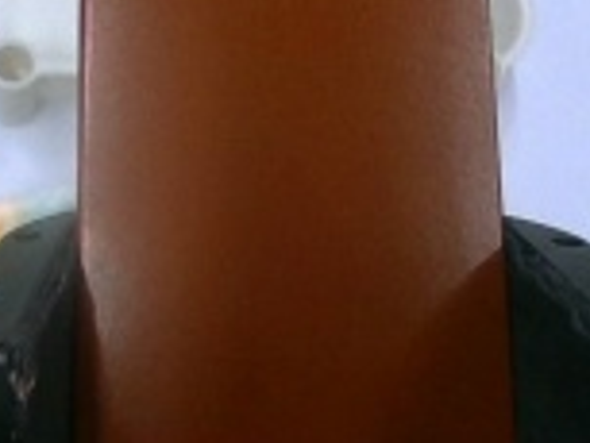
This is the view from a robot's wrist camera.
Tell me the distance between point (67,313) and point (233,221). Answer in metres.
0.020

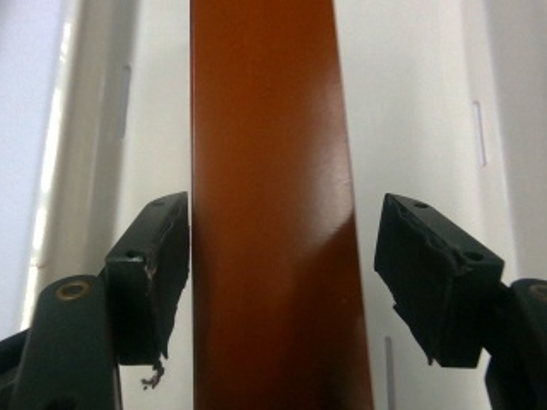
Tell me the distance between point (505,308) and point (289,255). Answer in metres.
0.042

